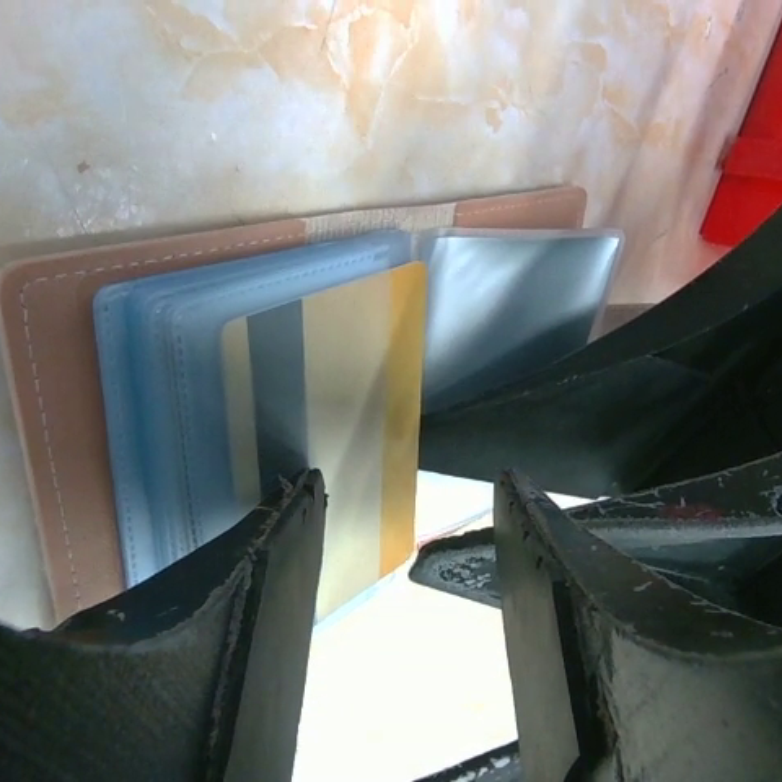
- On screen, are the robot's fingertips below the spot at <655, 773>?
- No.
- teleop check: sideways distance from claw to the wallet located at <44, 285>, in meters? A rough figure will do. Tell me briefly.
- 0.06 m to the left, roughly.
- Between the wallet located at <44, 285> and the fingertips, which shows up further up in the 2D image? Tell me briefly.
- In the 2D image, the wallet located at <44, 285> appears further up.
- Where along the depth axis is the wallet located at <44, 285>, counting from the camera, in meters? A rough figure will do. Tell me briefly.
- The depth is 0.11 m.
